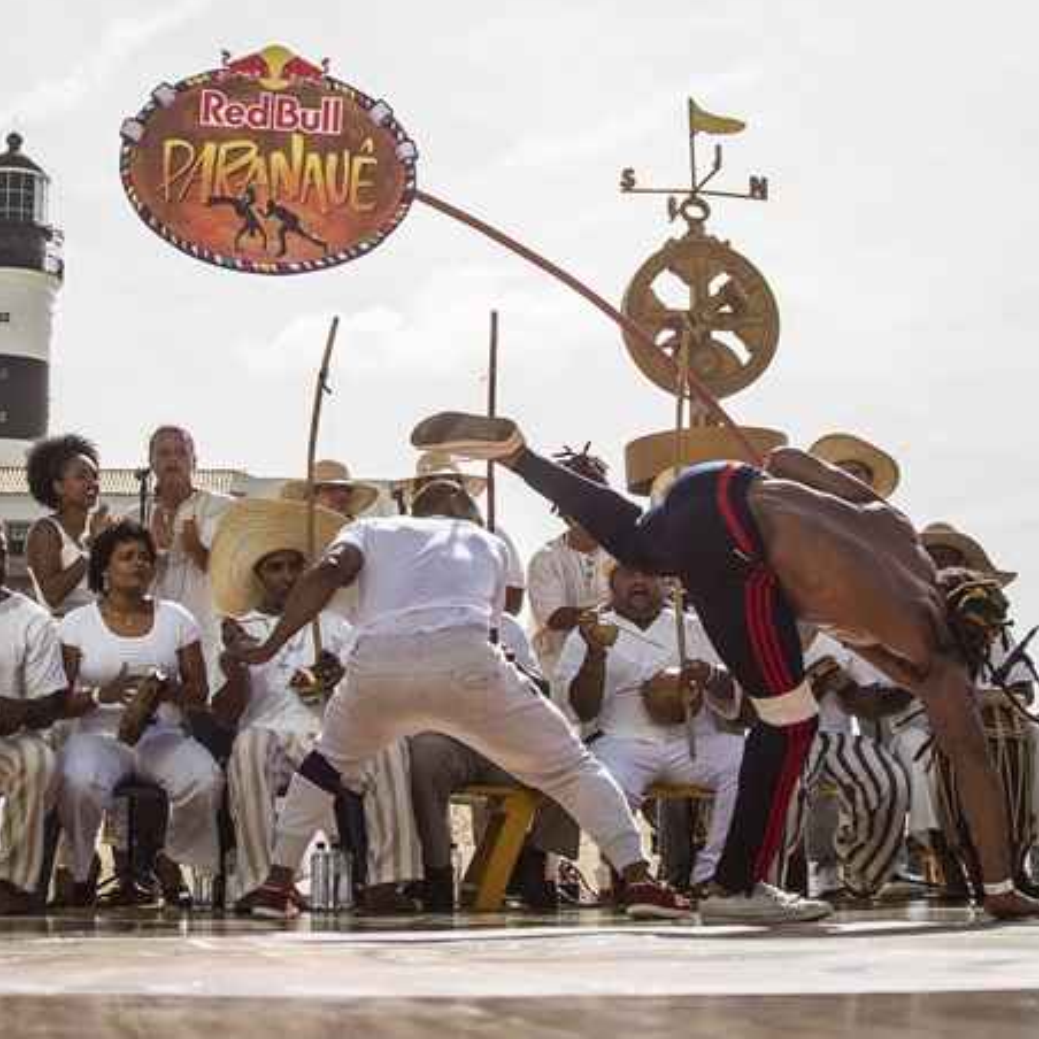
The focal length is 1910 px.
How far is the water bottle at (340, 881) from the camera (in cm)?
718.4
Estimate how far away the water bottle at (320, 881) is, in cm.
719.9
